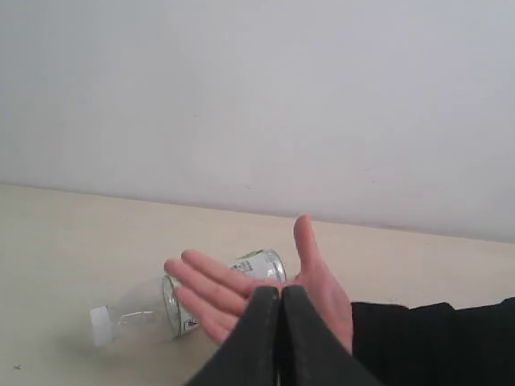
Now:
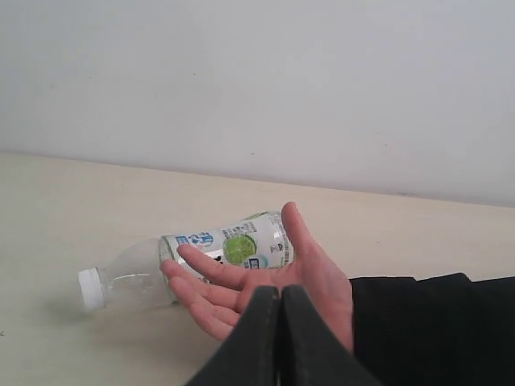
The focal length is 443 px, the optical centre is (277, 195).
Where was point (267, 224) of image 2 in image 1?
[262, 263]
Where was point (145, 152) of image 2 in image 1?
[148, 187]
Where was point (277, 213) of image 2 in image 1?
[272, 251]
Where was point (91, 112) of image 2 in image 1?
[97, 150]
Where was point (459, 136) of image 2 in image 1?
[443, 174]
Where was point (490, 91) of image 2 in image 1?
[470, 133]
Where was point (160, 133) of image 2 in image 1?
[163, 170]
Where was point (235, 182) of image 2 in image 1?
[233, 215]
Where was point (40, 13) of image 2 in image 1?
[51, 60]
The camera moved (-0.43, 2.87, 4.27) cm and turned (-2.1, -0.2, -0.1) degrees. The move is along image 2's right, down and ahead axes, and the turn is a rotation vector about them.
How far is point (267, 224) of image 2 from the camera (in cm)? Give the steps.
In image 1: (262, 263)
Lens distortion: small
Corrected for the turn = (262, 263) rotated by (2.1, 0.2, 0.1) degrees = (264, 246)
Disparity in y = 246 - 224 = 22 px
Pixels from centre = 246 - 195 = 51 px
Depth = (focal length * move down - pixels from centre * move ahead) / disparity = (443 * 2.87 - 51 * 4.27) / 22 = (1271.41 - 217.77) / 22 = 1053.64 / 22 = 47.9 cm
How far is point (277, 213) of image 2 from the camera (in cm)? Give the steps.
In image 1: (272, 251)
Lens distortion: small
Corrected for the turn = (272, 251) rotated by (2.1, 0.2, 0.1) degrees = (273, 235)
Disparity in y = 235 - 213 = 22 px
Pixels from centre = 235 - 195 = 40 px
Depth = (focal length * move down - pixels from centre * move ahead) / disparity = (443 * 2.87 - 40 * 4.27) / 22 = (1271.41 - 170.8) / 22 = 1100.61 / 22 = 50.0 cm
